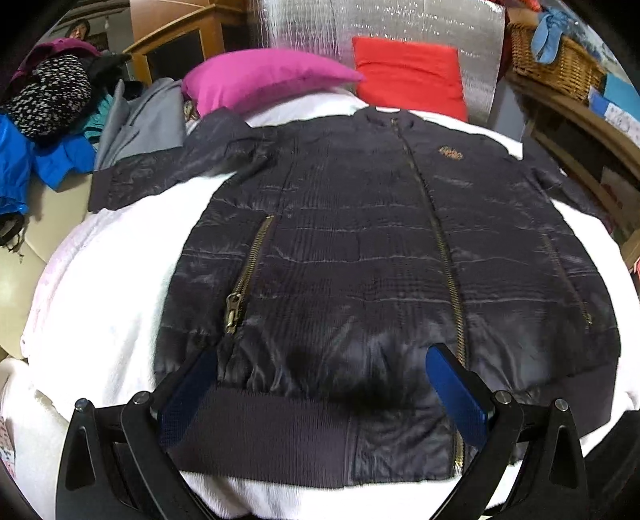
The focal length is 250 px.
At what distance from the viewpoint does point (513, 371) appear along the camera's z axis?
12.7 centimetres

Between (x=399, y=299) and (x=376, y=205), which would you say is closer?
(x=399, y=299)

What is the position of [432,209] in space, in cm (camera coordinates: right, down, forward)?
(12.4, -7.2, 24.1)

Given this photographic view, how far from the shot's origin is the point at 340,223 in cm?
23.6

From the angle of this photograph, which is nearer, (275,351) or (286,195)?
(275,351)

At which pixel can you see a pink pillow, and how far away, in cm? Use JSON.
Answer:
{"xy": [264, 76], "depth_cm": 37.2}

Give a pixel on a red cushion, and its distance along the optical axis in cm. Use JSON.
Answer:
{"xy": [408, 76], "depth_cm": 58.4}

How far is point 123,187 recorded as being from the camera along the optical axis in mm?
362

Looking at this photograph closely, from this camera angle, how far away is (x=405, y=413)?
13.2 centimetres

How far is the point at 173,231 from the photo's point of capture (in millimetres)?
269

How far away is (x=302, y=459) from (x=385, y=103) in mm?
849

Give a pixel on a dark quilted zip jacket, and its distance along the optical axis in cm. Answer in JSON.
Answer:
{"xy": [360, 248], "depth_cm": 21.0}

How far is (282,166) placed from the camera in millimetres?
318

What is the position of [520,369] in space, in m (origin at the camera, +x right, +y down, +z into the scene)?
(0.148, 0.069, 0.126)

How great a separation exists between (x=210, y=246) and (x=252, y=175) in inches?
5.18

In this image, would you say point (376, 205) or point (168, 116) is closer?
point (376, 205)

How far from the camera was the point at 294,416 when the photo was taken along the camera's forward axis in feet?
0.446

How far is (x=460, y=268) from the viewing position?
0.184m

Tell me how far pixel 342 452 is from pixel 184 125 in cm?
69.0

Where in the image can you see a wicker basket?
[556, 64]

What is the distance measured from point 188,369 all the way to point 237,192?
0.793 ft
